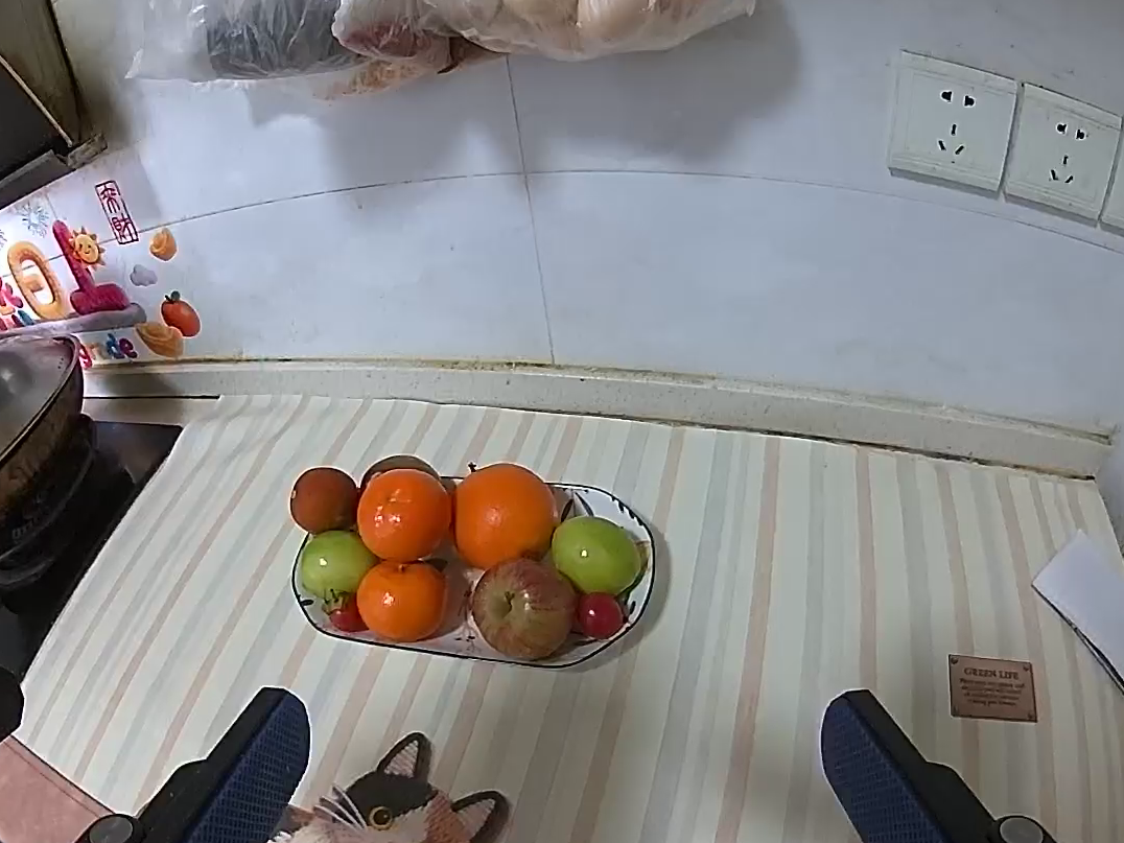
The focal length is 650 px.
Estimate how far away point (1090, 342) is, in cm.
39.1
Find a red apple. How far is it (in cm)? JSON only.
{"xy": [521, 608], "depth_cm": 38.4}
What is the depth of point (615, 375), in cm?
56.3
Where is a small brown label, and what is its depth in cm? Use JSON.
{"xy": [993, 686], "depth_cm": 37.1}
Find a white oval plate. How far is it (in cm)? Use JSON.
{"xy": [640, 592], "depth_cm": 43.1}
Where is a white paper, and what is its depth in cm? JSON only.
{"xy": [1104, 612], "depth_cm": 37.3}
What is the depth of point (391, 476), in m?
0.427
